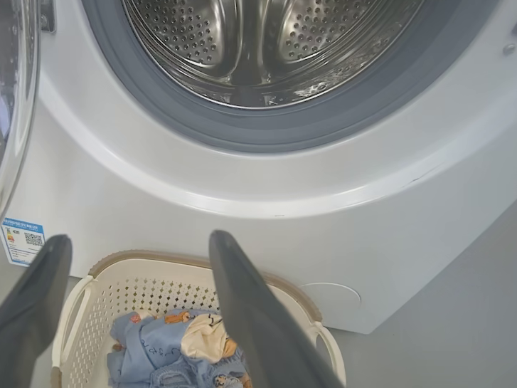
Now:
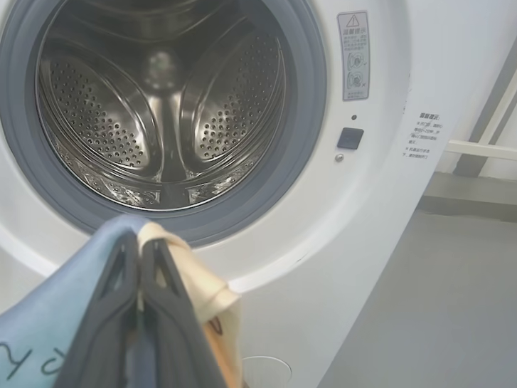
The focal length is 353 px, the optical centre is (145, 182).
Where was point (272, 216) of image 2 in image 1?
[394, 122]
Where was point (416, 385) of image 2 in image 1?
[487, 335]
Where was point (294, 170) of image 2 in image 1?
[443, 61]
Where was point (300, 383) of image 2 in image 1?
[366, 316]
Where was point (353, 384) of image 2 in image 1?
[418, 323]
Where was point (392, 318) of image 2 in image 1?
[468, 264]
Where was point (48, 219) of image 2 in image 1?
[119, 103]
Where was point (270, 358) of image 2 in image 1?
[344, 285]
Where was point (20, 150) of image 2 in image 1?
[95, 10]
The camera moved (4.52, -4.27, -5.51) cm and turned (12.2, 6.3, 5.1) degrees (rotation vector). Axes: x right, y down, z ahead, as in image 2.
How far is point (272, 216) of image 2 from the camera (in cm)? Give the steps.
Same point in image 1: (394, 122)
Lens distortion: too large to triangulate
Depth by eye ≈ 40.1 cm
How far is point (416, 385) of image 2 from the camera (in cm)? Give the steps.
Same point in image 1: (487, 335)
Lens distortion: too large to triangulate
Depth by eye ≈ 60.6 cm
